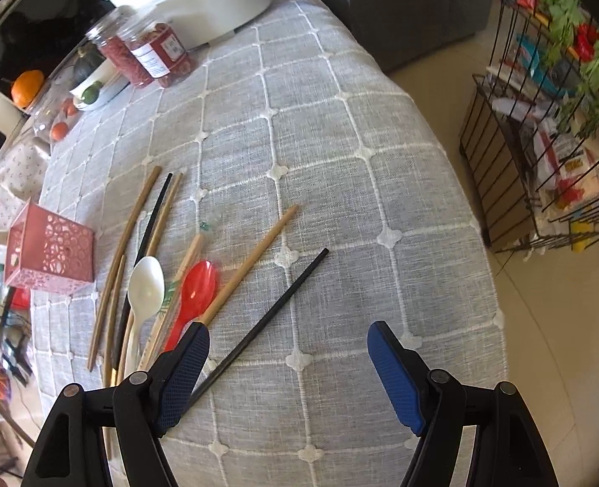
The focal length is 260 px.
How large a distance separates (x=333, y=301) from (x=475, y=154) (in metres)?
0.451

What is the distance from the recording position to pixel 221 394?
158mm

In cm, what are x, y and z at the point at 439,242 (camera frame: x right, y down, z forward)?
(9.5, -0.2, 15.6)

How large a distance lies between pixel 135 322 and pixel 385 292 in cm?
19.2

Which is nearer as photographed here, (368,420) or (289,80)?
(368,420)

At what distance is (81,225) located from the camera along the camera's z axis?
213 mm

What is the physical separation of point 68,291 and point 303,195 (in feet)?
0.944

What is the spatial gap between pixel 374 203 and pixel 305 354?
11.2cm

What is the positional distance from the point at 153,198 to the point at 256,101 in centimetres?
13.9

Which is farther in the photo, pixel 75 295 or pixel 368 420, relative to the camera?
pixel 75 295

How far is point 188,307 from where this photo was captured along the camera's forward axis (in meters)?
0.175

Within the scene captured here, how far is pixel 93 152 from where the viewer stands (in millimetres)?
278

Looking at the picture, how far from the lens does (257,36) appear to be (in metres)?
0.263

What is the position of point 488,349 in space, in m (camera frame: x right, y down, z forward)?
(0.127, 0.068, 0.127)

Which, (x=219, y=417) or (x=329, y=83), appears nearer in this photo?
(x=219, y=417)

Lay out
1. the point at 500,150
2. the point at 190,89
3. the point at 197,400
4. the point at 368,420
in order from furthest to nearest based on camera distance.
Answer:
the point at 500,150 > the point at 190,89 > the point at 197,400 > the point at 368,420

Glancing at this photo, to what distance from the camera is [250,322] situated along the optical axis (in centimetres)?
17.0

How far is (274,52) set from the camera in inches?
9.65

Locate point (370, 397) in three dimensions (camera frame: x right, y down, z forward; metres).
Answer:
(0.046, 0.096, 0.137)

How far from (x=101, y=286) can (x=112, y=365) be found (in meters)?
0.084

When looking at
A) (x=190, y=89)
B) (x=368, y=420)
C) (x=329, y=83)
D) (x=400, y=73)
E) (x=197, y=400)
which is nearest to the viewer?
(x=368, y=420)

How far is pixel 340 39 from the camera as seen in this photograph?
0.230m

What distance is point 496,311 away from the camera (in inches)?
5.26
